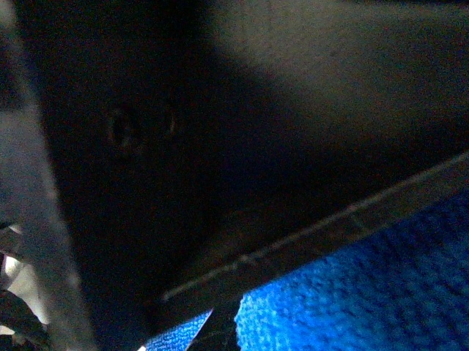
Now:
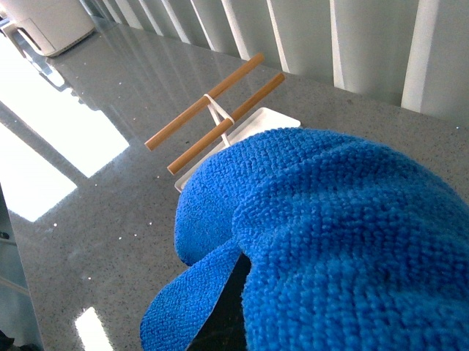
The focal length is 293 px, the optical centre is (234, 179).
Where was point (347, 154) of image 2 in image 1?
moved
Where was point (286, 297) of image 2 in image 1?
on the gripper
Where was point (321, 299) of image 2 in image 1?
on the gripper
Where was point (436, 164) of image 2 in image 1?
out of view
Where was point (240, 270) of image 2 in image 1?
on the gripper
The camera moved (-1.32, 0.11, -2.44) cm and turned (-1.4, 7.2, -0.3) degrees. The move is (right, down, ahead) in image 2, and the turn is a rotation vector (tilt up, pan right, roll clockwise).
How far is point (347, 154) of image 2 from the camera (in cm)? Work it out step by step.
Same point in image 1: it moved, so can't triangulate
Estimated depth ~ 7.1 cm
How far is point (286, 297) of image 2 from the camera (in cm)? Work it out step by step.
Same point in image 1: it moves with the camera, so can't triangulate
Estimated depth ~ 5.9 cm
